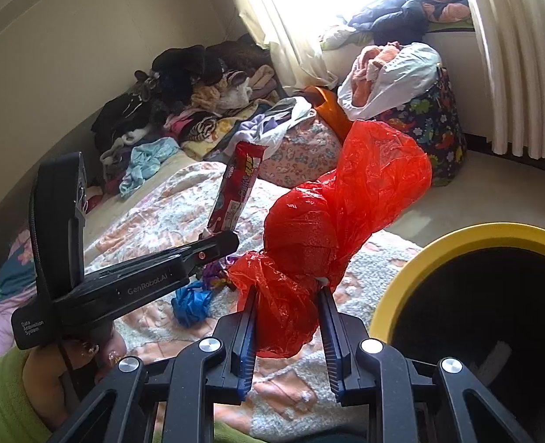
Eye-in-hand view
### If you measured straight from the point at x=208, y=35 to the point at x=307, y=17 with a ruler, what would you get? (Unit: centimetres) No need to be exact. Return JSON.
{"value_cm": 133}

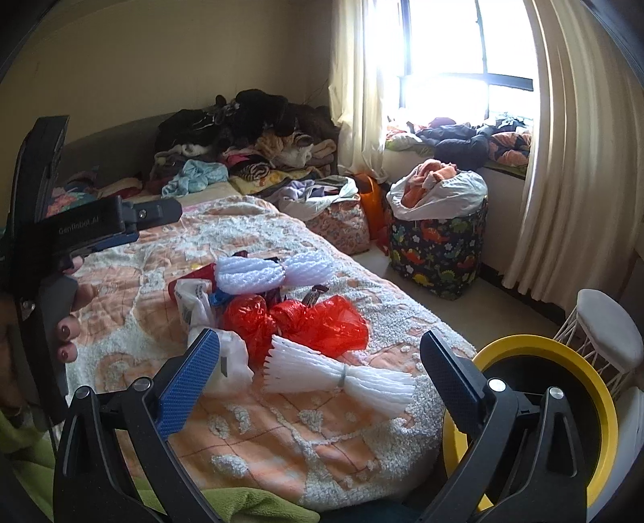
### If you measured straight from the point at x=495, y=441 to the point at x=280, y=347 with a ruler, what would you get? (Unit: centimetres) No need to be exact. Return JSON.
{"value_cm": 19}

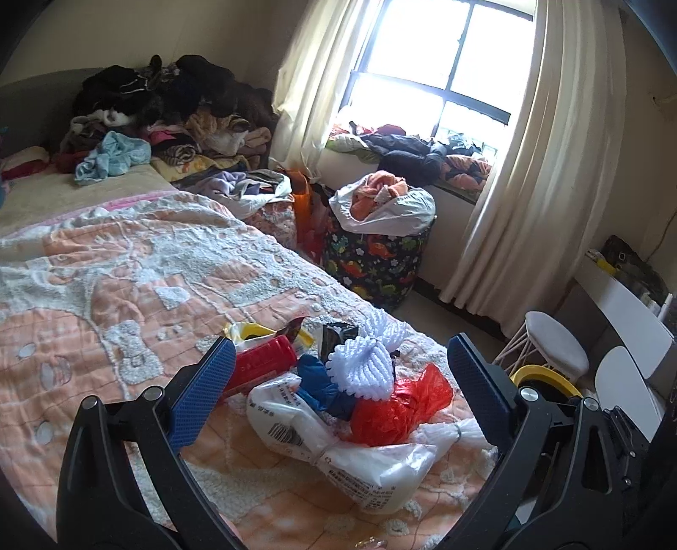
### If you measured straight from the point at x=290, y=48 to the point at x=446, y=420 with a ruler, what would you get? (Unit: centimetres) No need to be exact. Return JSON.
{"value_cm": 215}

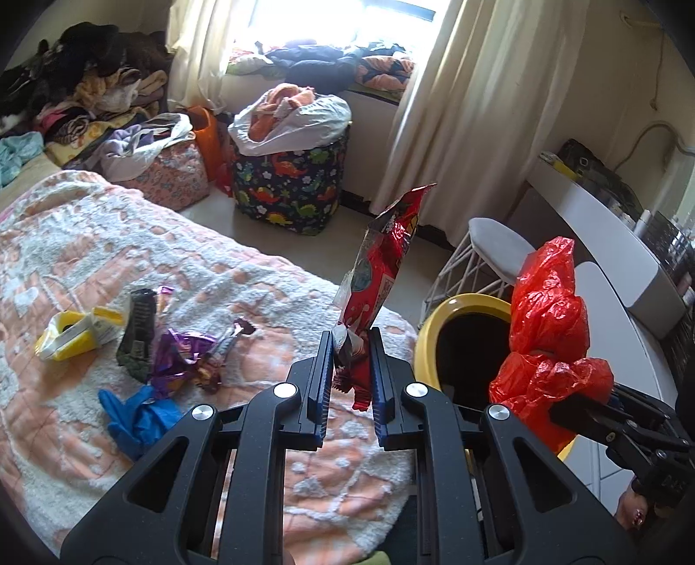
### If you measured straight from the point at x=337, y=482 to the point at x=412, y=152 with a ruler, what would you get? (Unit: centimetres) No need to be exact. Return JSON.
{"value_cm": 120}

